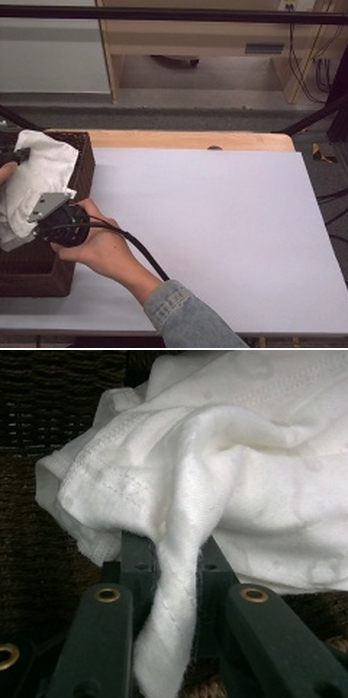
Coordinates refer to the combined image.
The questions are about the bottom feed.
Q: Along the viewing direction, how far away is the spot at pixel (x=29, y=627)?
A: 205mm
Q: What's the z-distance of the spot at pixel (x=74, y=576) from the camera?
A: 237mm
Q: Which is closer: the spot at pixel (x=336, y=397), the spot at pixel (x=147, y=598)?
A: the spot at pixel (x=147, y=598)
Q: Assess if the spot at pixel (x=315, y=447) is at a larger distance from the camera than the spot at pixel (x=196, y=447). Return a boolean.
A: true
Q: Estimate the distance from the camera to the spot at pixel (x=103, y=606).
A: 66mm
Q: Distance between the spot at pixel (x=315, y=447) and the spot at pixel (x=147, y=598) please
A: 79mm
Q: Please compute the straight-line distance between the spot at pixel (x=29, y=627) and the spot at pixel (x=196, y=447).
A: 181mm
